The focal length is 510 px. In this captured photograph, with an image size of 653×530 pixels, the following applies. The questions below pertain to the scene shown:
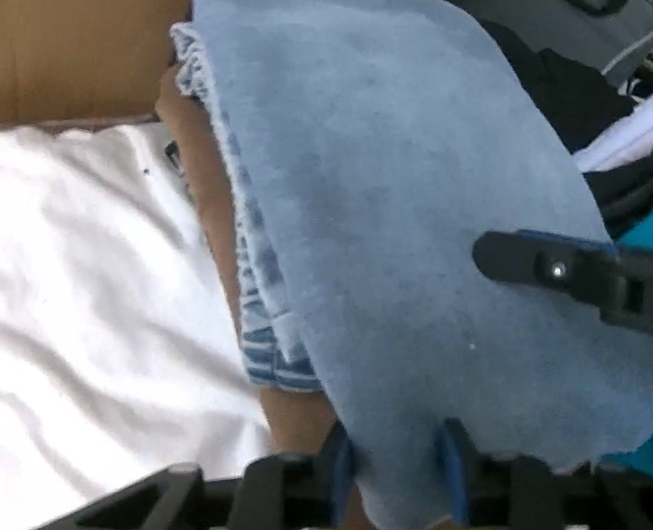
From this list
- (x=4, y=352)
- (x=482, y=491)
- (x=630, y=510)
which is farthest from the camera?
(x=4, y=352)

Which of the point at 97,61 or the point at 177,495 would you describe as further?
the point at 97,61

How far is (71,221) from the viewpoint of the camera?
0.915 feet

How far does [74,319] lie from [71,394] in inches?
1.70

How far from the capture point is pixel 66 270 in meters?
0.264

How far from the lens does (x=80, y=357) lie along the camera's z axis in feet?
0.797

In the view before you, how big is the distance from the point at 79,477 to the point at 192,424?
0.068 metres

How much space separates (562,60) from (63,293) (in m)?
0.659

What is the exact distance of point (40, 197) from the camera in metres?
0.278

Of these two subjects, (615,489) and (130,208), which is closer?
(615,489)

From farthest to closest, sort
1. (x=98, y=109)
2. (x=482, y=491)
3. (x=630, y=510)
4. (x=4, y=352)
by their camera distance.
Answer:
(x=98, y=109) > (x=4, y=352) > (x=482, y=491) > (x=630, y=510)

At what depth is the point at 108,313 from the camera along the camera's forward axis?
0.263 m

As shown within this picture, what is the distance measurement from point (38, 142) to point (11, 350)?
0.151m

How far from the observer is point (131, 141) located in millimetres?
318

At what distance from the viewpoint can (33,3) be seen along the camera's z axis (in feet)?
0.771

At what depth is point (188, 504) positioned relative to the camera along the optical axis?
8.2cm

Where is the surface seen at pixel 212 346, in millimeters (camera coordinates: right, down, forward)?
(-66, 46, 277)

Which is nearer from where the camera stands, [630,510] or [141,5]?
[630,510]

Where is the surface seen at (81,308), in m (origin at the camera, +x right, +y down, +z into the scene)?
(-0.139, 0.022, 0.257)

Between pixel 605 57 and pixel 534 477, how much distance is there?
86.1 cm

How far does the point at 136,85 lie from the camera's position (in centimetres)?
32.7

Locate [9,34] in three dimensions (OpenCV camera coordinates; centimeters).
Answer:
(-20.5, -14.7, 24.5)

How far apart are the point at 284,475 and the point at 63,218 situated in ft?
0.821
